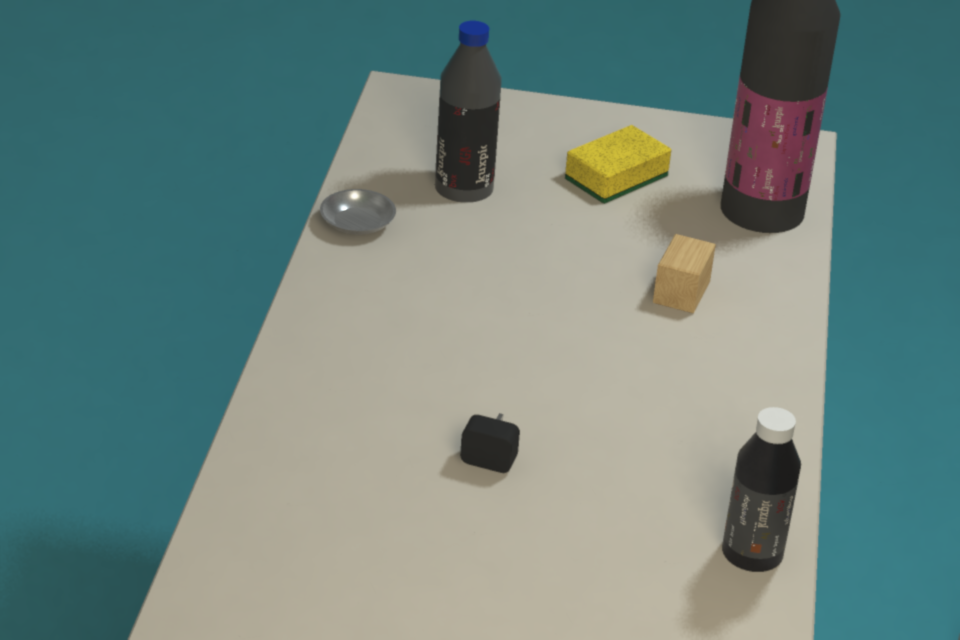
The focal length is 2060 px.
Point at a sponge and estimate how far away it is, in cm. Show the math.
Location: (617, 164)
Endpoints: (572, 183), (663, 144)
Size in the image = √((663 - 572)² + (183 - 144)²) = 99 px
Actual size ≈ 10.7 cm
Distance = focal length × actual size / size in the image = 2060 × 10.7 / 99 = 222.6 cm
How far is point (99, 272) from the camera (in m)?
3.364
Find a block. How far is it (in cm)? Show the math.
Location: (684, 273)
Endpoints: (675, 308), (692, 238)
Size in the image = √((692 - 675)² + (308 - 238)²) = 72 px
Actual size ≈ 7.2 cm
Distance = focal length × actual size / size in the image = 2060 × 7.2 / 72 = 206.0 cm
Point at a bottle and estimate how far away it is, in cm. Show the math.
Location: (763, 494)
Endpoints: (733, 484), (795, 495)
Size in the image = √((795 - 733)² + (495 - 484)²) = 63 px
Actual size ≈ 5.0 cm
Distance = focal length × actual size / size in the image = 2060 × 5.0 / 63 = 163.5 cm
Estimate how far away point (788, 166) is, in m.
2.065
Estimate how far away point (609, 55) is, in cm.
405.6
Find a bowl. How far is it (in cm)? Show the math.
Location: (357, 211)
Endpoints: (320, 212), (395, 212)
Size in the image = 395 - 320 = 75 px
Actual size ≈ 7.5 cm
Distance = focal length × actual size / size in the image = 2060 × 7.5 / 75 = 206.0 cm
